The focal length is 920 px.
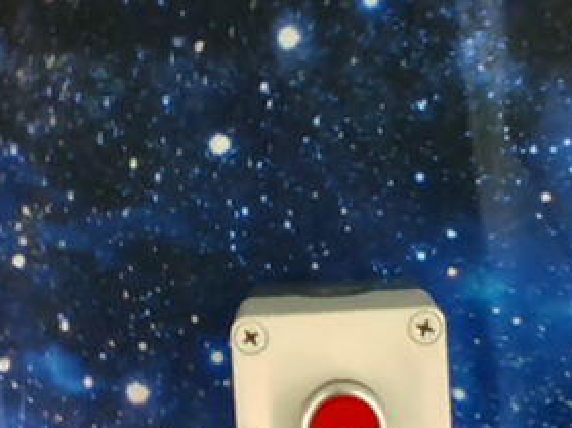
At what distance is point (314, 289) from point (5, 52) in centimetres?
16.6

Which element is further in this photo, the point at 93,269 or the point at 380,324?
the point at 93,269

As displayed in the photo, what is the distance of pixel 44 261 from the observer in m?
0.40

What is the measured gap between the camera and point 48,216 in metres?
0.40

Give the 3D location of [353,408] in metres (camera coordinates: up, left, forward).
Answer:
(-0.065, -0.023, 0.309)

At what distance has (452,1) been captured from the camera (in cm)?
38.9

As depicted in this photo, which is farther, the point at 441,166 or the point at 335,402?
the point at 441,166

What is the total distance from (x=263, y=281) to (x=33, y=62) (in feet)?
0.44

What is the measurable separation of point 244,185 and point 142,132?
49mm

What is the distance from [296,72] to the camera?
1.293 ft

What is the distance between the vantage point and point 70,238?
402 millimetres

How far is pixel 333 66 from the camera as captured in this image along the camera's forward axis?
15.49 inches

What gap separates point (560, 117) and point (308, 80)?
4.28 inches

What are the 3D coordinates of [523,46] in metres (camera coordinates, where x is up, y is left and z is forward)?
(0.071, -0.101, 0.390)

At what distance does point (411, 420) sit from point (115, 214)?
0.16m

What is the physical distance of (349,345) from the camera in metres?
0.32

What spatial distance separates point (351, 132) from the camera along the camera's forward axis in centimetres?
39.5

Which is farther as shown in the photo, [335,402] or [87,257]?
[87,257]

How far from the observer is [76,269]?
1.323ft

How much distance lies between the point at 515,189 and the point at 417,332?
10.7 cm

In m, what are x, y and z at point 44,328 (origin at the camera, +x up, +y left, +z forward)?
(-0.050, 0.105, 0.406)
